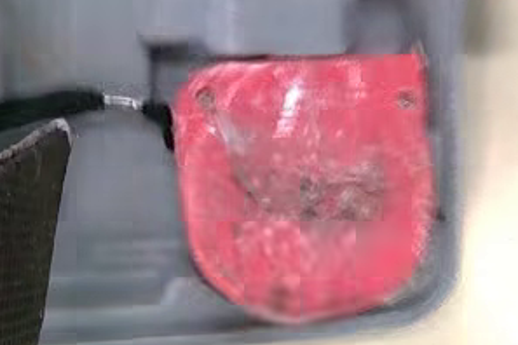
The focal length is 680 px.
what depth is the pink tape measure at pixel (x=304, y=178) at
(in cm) 15.2
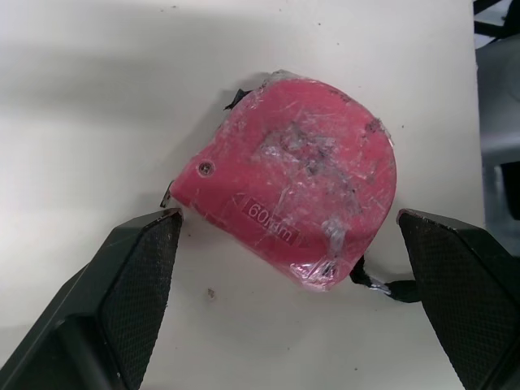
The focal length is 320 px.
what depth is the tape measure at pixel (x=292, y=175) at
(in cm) 8.6
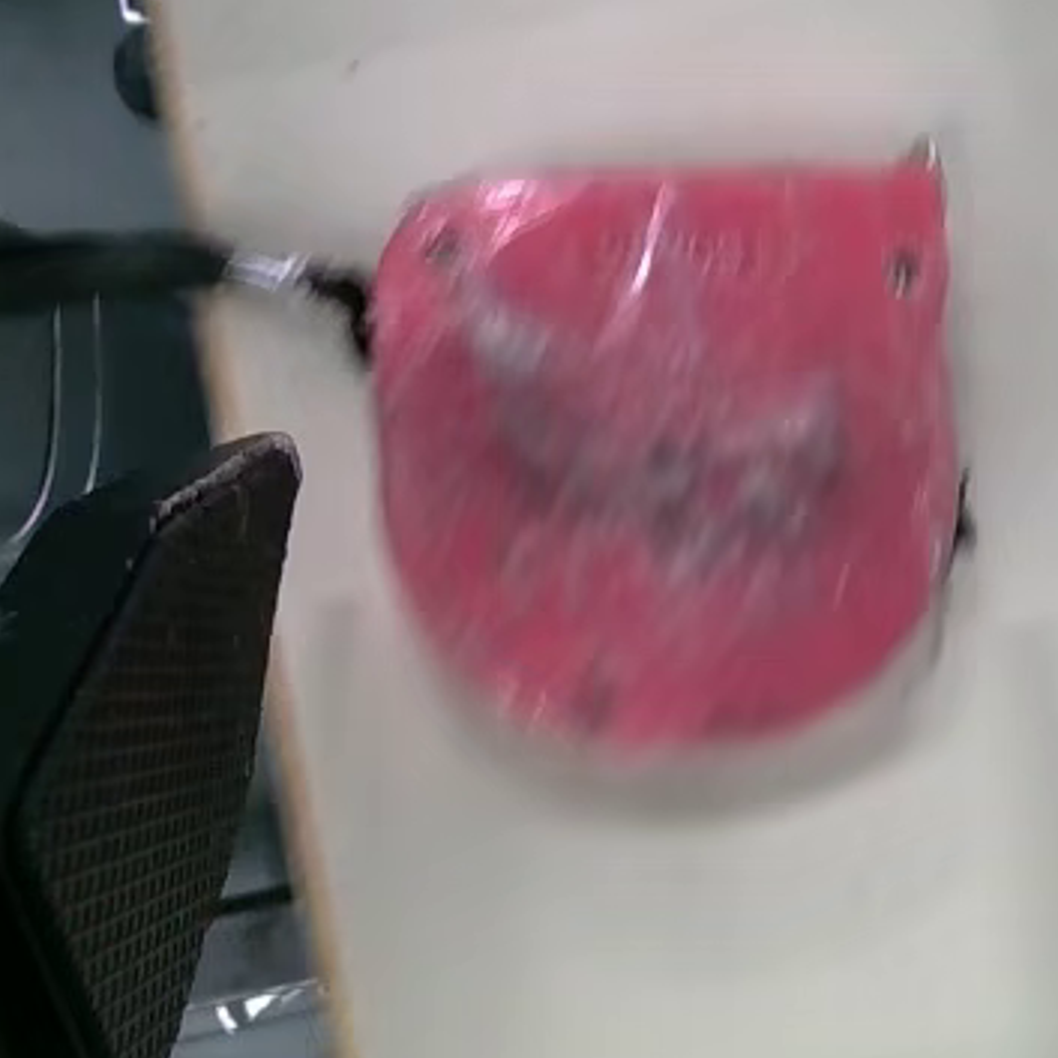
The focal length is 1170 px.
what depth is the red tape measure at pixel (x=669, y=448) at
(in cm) 11.0
